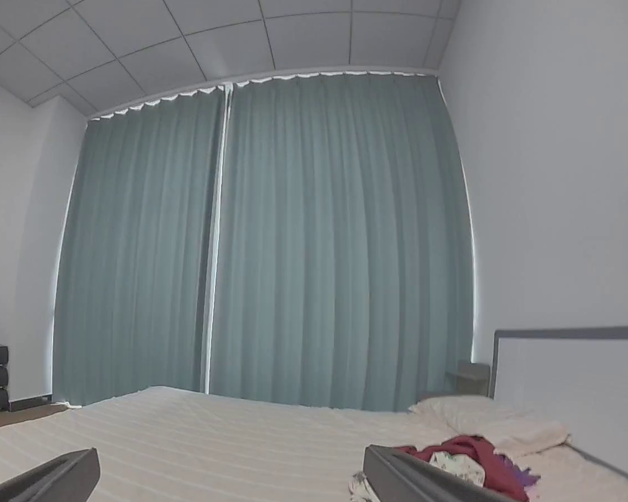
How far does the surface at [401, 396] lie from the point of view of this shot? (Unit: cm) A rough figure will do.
174 cm.
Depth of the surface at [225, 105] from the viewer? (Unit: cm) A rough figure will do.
234 cm.
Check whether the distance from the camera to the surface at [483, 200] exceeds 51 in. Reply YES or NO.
YES.
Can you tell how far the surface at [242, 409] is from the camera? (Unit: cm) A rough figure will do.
124 cm.
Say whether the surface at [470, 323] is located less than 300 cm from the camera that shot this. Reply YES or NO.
YES.
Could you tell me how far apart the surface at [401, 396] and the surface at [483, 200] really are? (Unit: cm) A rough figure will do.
134 cm.
